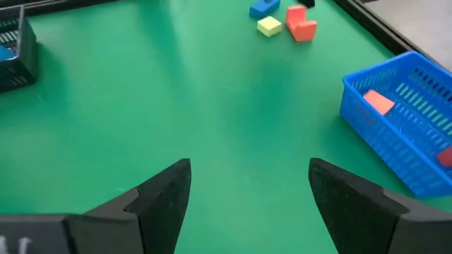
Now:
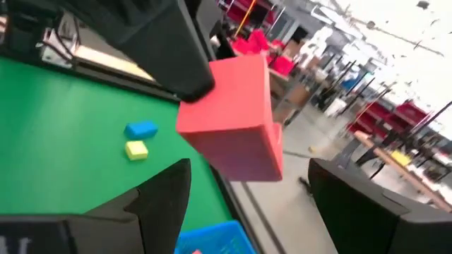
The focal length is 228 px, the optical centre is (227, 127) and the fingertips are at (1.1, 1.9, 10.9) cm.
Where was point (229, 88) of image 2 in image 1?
out of view
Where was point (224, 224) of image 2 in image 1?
[399, 57]
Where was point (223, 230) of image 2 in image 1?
[399, 64]
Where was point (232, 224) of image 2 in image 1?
[407, 55]
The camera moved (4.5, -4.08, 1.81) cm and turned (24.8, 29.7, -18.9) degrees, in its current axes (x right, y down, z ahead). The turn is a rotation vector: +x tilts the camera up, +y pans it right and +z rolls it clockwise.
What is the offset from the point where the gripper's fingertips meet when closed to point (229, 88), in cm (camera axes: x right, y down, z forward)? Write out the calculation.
Same point in image 1: out of view, so can't triangulate
Depth: about 8.1 cm
Right of the camera = (x - centre x) * depth / focal length = (229 - 227) * 8.1 / 228 = 0.1 cm
Down from the camera = (y - centre y) * depth / focal length = (88 - 127) * 8.1 / 228 = -1.4 cm
Offset = (right, down, depth) - fingertips = (0.1, -1.4, 8.1) - (1.1, 1.9, 10.9) = (-1.0, -3.3, -2.8) cm
Between the fingers? no
